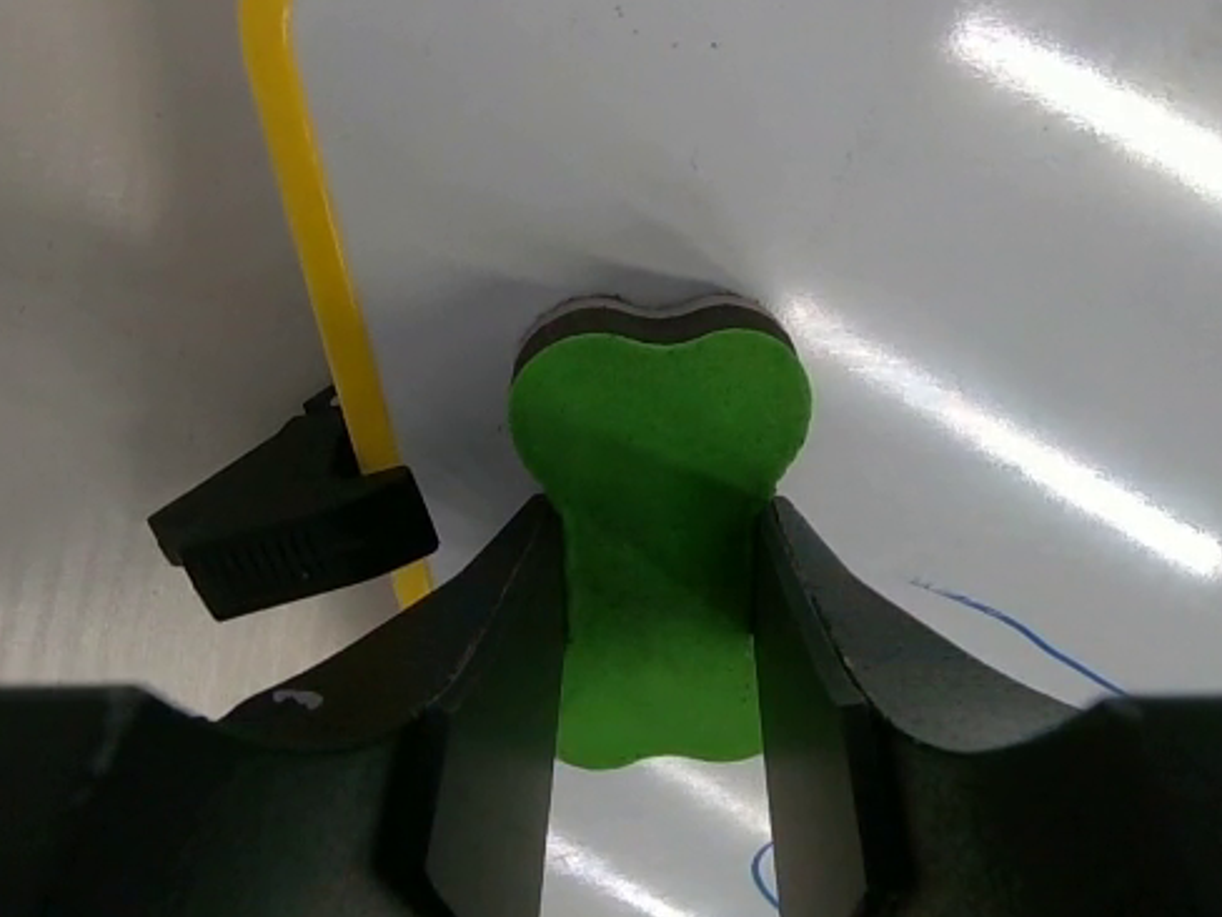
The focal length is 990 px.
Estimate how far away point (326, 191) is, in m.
0.118
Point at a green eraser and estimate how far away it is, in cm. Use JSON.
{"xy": [652, 509], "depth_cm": 12.7}
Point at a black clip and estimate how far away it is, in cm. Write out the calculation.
Pixel: (294, 517)
Opposite edges: (203, 599), (372, 474)
Size in pixels = sqrt((372 - 203)^2 + (599 - 474)^2) = 210 px
True size: about 2.7 cm
Depth = focal length * true size / size in pixels = 990 * 2.7 / 210 = 12.7 cm
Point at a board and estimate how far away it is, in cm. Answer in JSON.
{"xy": [990, 108], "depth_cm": 13.4}
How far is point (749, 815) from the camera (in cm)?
18.2
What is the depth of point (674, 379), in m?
0.121
